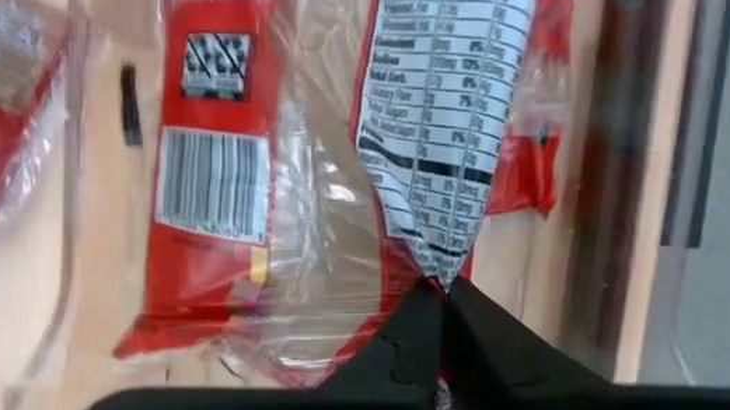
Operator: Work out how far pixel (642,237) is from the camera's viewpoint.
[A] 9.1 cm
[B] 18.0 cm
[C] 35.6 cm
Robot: B
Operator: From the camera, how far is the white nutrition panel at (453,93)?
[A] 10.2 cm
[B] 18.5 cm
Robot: A
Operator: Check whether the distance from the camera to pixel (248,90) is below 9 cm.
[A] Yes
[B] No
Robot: B
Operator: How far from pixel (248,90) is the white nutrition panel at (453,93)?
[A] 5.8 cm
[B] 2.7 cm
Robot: A
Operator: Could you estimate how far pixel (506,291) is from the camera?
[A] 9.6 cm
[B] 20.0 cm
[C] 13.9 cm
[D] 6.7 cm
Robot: B
